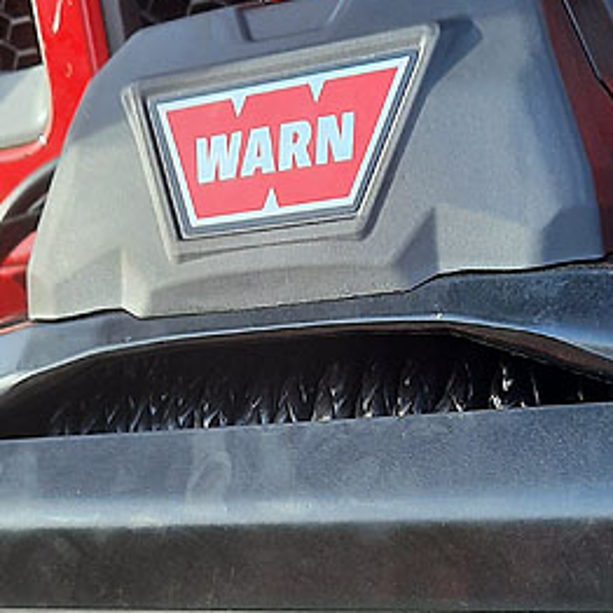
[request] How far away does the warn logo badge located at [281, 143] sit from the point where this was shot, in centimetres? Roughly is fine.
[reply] 80 cm
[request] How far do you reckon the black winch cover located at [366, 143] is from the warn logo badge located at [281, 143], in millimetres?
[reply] 31 mm
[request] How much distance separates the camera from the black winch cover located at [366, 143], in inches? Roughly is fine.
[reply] 31 in
